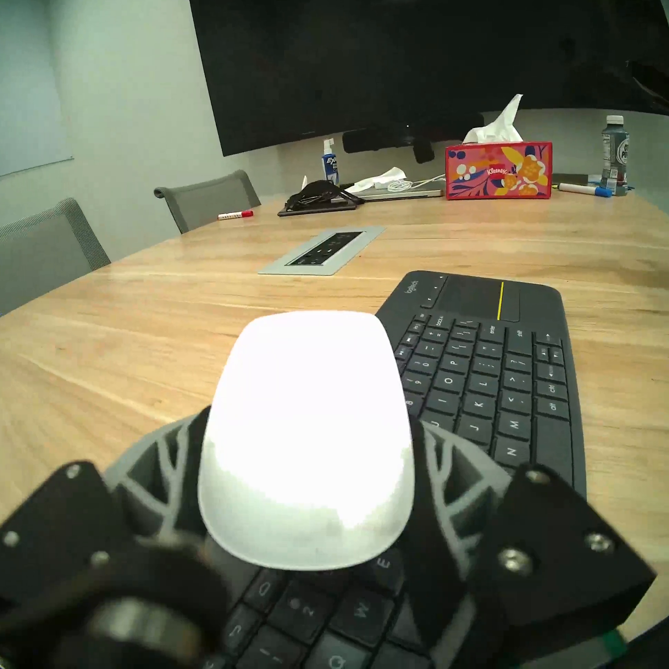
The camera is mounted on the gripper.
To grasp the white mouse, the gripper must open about 6 centimeters.
